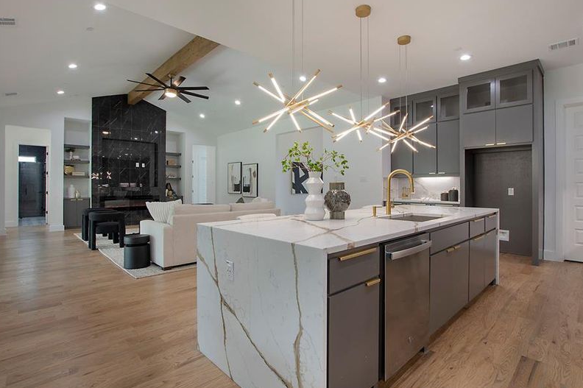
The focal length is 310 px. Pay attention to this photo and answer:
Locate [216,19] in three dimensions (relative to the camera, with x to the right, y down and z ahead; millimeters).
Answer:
(-775, -1819, 3226)

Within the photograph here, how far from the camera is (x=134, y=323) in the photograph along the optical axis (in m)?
2.68

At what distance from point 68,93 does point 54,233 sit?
10.8ft

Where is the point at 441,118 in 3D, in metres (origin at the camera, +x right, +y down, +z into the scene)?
(2.73, -1.37, 5.55)

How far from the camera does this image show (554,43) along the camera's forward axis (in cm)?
369

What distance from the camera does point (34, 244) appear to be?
618cm

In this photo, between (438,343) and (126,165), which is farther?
(126,165)

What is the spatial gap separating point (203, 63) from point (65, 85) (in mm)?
2934

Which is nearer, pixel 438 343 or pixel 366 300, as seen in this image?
pixel 366 300

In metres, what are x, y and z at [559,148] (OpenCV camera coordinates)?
(3.96, -0.68, 4.48)

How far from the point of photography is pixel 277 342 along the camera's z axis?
5.14ft

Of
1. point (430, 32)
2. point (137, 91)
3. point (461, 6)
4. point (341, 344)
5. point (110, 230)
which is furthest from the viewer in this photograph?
point (137, 91)

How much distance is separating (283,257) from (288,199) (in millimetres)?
7211

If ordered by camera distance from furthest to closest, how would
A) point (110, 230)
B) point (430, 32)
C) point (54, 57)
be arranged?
1. point (110, 230)
2. point (54, 57)
3. point (430, 32)

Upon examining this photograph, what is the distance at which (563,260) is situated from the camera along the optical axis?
457 cm

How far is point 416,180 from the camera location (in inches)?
242

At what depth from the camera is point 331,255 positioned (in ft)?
4.53

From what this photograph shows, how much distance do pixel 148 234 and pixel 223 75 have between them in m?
3.89

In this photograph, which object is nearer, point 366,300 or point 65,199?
point 366,300

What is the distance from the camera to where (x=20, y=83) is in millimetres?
5702

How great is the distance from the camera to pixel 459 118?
515 cm

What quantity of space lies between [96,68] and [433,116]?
6.35 meters

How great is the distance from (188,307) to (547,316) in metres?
3.20
